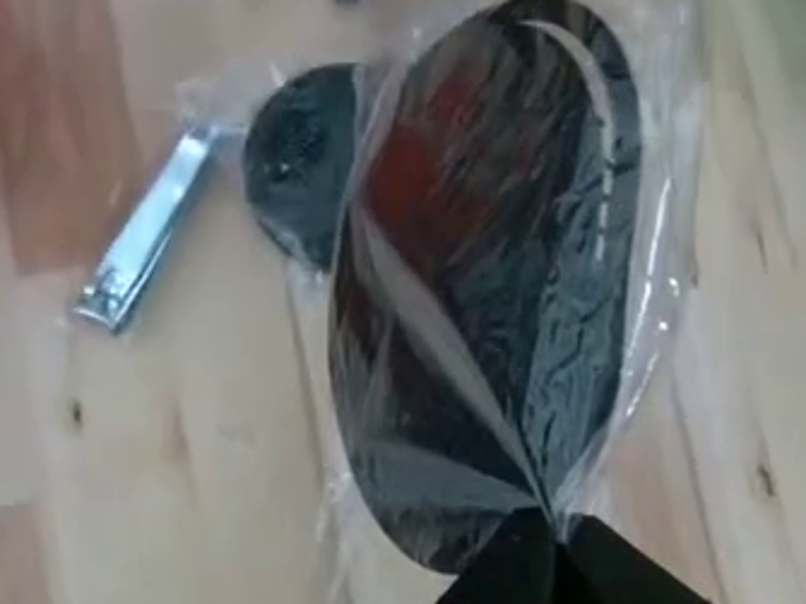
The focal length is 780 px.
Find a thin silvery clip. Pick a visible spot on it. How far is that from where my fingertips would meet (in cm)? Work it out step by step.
Where the fingertips would meet: pixel (552, 536), depth ≈ 10.9 cm
Thin silvery clip: pixel (126, 270), depth ≈ 25.3 cm
Ahead = object depth - fingertip depth = 25.3 - 10.9 = 14.4 cm
Right of the fingertips ≈ -12.4 cm
Down from the fingertips ≈ -6.2 cm
Straight-line distance = sqrt(ahead^2 + right^2 + down^2) = sqrt(14.4^2 + (-12.4)^2 + (-6.2)^2) = 20.0 cm
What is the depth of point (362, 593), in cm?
25.7
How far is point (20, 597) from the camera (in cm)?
25.0
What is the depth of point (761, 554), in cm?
26.6
